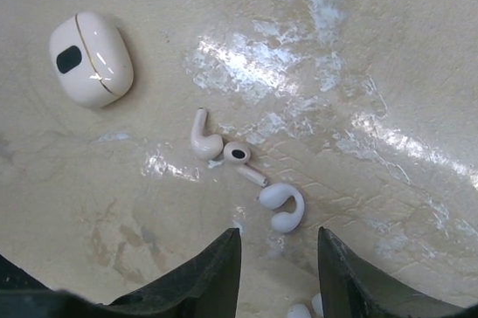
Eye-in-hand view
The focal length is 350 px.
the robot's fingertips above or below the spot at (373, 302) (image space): Above.
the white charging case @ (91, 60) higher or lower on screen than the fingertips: Higher.
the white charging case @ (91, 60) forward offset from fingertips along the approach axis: 10.3 centimeters.
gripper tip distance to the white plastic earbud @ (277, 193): 4.3 centimeters.
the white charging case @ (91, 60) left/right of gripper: Left.
